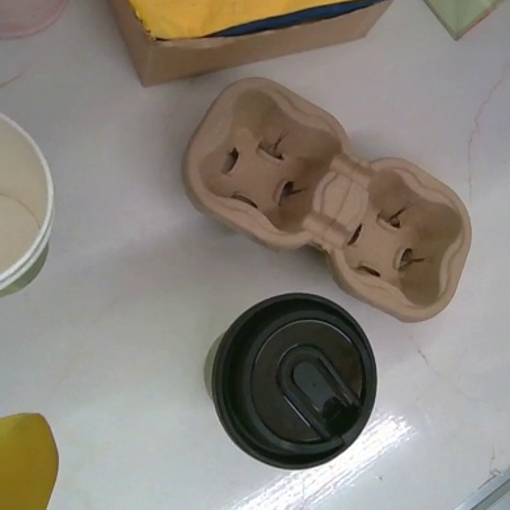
The gap from the gripper tips to the black lid near x=295, y=365 is around 16 cm.
